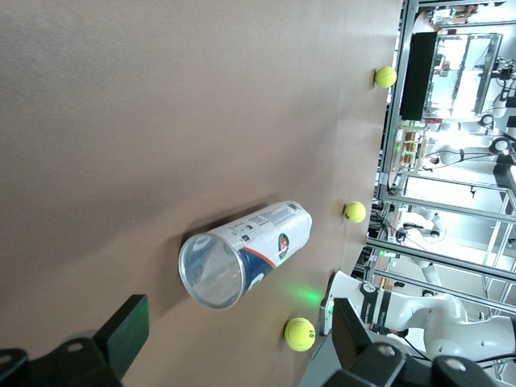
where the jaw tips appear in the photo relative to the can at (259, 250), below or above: Below.
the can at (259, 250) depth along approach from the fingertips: 15.6 centimeters.
